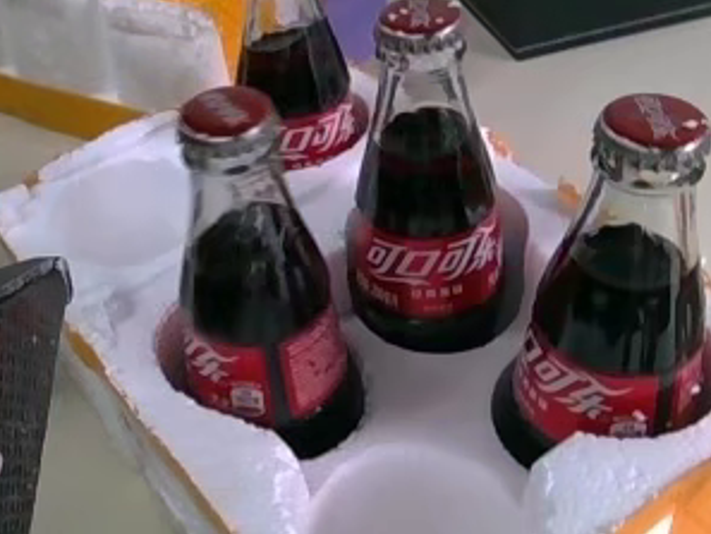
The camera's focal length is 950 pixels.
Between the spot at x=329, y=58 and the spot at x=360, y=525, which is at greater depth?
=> The spot at x=329, y=58.
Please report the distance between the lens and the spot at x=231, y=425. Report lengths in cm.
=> 28.2cm.
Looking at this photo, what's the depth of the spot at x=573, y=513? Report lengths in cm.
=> 25.1cm.
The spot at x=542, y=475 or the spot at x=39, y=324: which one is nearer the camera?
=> The spot at x=39, y=324.
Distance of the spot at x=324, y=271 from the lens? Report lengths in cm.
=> 29.2cm.
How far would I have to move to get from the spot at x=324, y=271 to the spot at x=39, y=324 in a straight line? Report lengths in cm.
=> 20.4cm.
